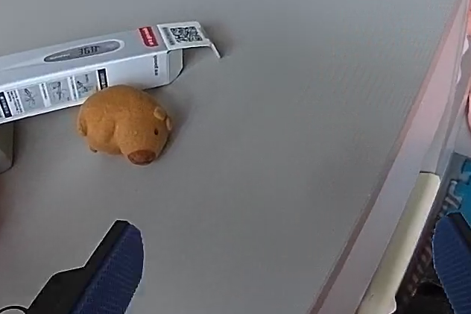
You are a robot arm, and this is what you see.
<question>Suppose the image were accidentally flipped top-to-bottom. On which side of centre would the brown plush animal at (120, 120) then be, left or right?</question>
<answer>Left.</answer>
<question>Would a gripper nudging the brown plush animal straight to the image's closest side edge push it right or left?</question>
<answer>Left.</answer>
